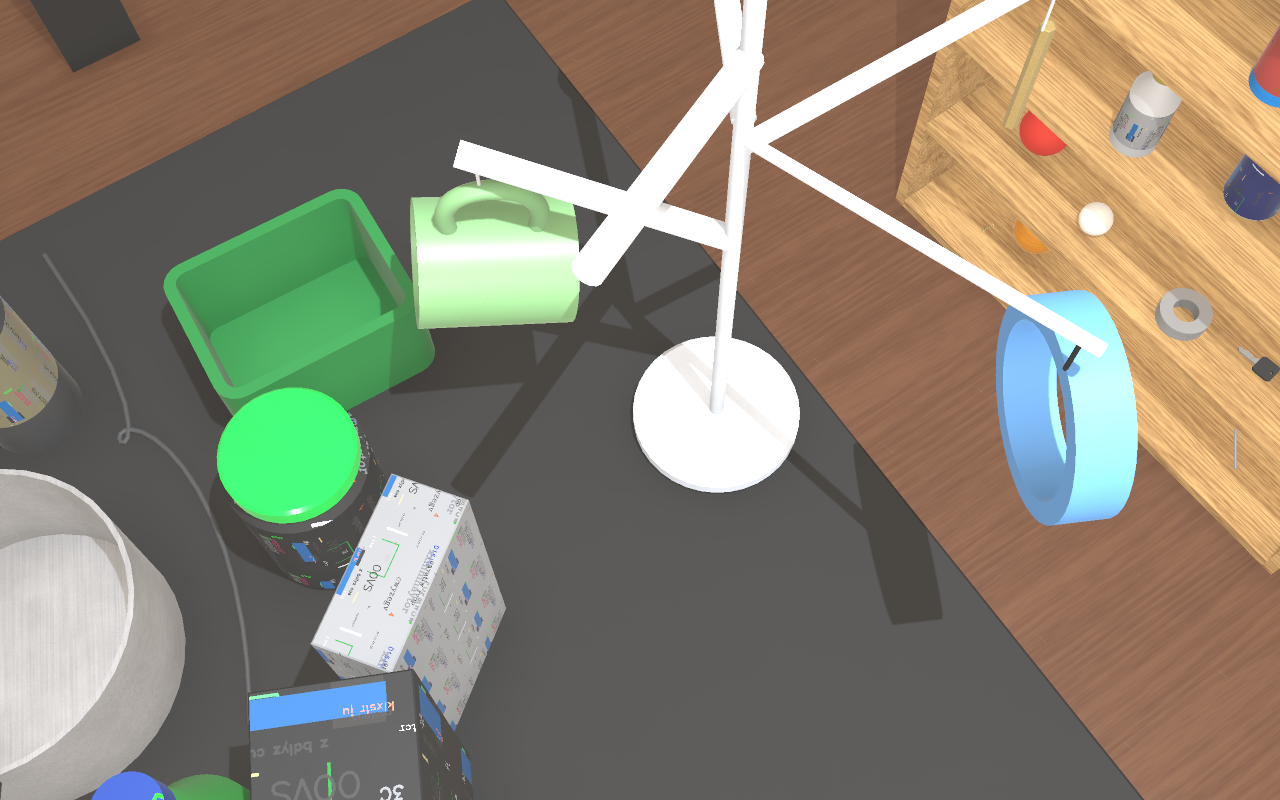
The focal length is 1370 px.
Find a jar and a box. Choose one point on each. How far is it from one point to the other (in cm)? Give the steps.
Jar: at (301, 481), depth ≈ 71.6 cm
Box: at (416, 596), depth ≈ 62.9 cm
Offset in the image plane ≈ 8.8 cm
Depth offset = 71.6 - 62.9 = 8.7 cm
Total distance = √(offset in the image plane² + depth offset²) = √(8.8² + 8.7²) = 12.4 cm
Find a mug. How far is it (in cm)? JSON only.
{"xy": [493, 257], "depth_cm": 69.8}
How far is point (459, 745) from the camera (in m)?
0.732
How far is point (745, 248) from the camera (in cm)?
200.5
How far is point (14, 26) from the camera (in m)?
2.194
